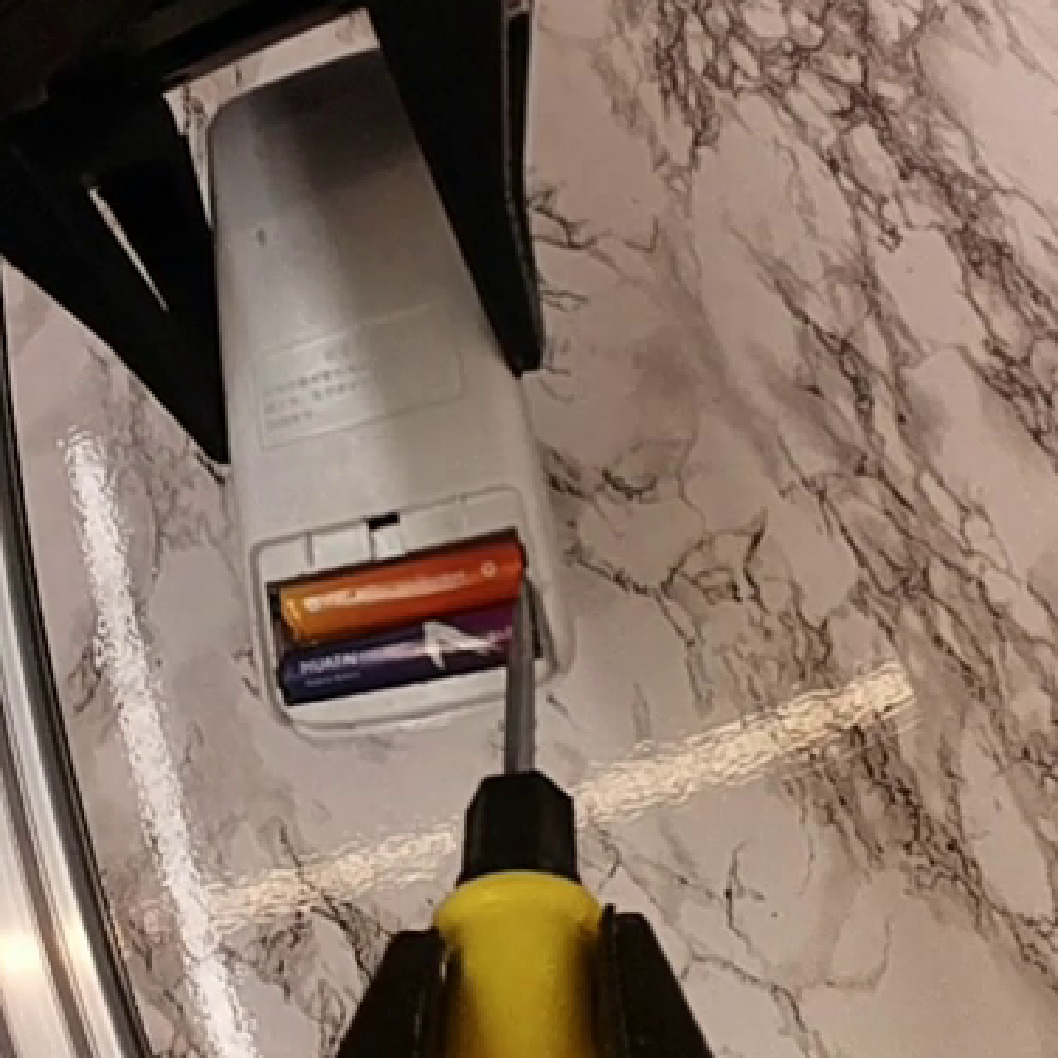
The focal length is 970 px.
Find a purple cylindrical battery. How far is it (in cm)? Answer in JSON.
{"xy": [440, 648], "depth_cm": 15.6}
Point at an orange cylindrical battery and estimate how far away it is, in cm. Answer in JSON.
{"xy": [364, 600], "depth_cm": 15.9}
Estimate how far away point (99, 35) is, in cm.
7.8
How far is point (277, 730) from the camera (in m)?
0.30
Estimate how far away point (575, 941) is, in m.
0.09
